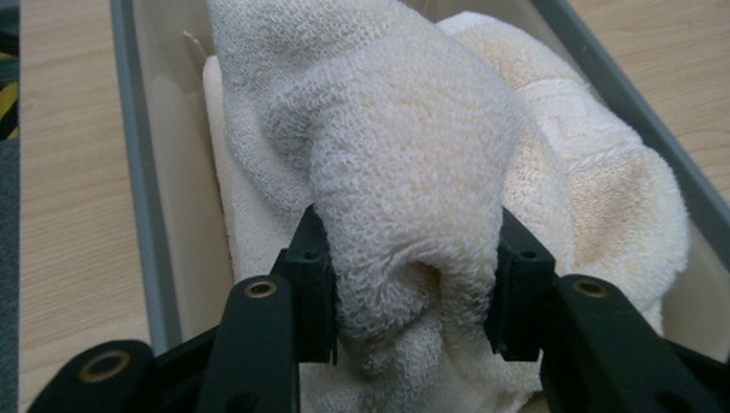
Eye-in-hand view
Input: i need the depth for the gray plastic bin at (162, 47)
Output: It's roughly 20.0cm from the lens.
